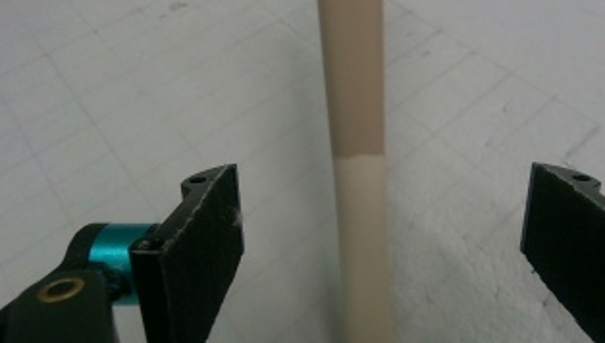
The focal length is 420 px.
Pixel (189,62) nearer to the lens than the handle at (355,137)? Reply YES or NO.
NO
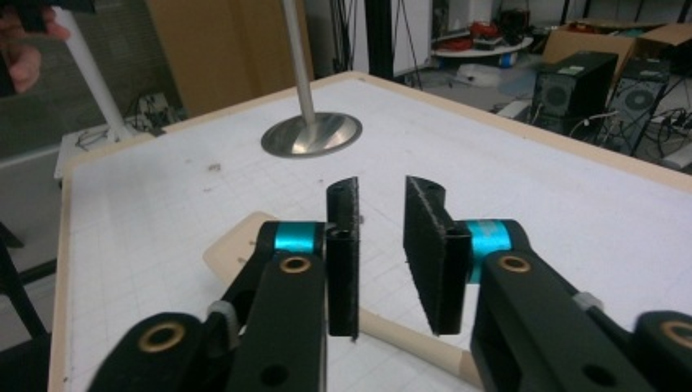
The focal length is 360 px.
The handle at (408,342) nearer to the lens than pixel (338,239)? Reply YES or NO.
NO
